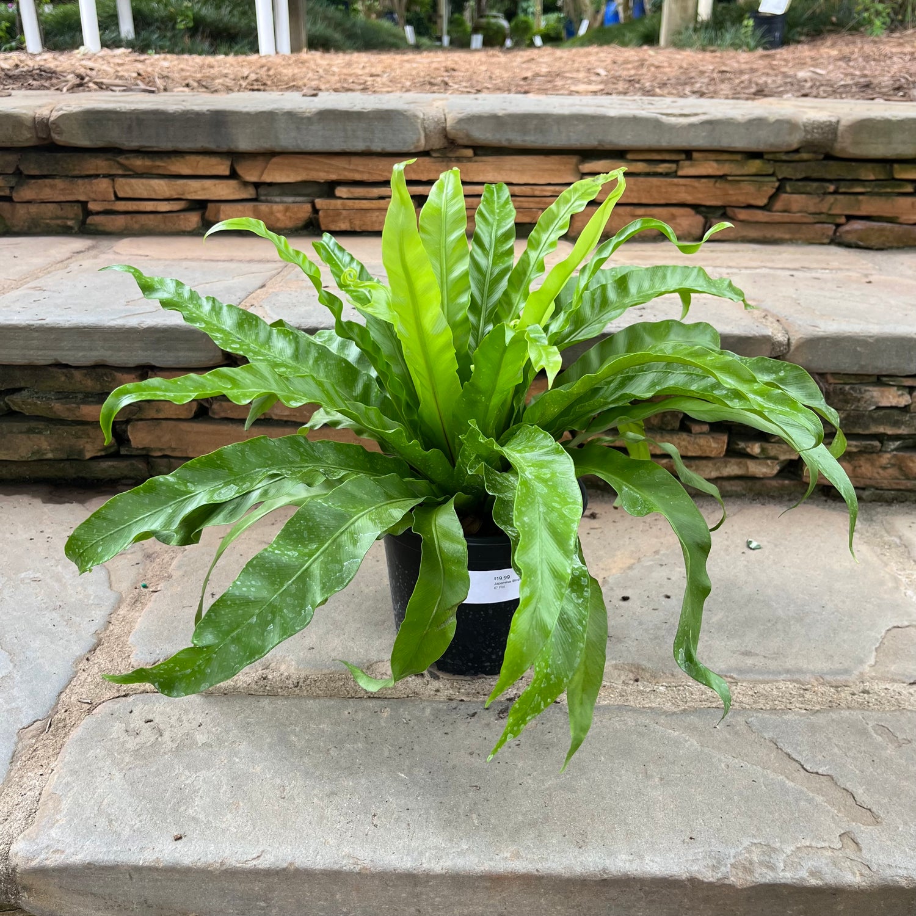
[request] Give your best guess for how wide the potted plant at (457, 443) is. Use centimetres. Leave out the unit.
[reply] 65.4
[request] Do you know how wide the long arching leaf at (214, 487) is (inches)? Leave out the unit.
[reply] 2.3
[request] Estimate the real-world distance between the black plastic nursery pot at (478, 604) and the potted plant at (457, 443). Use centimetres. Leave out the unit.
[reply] 15.0
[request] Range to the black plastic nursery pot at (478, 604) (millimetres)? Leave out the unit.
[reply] 1139
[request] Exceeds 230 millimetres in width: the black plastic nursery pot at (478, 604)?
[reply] No
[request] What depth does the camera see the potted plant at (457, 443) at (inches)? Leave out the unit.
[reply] 44.6
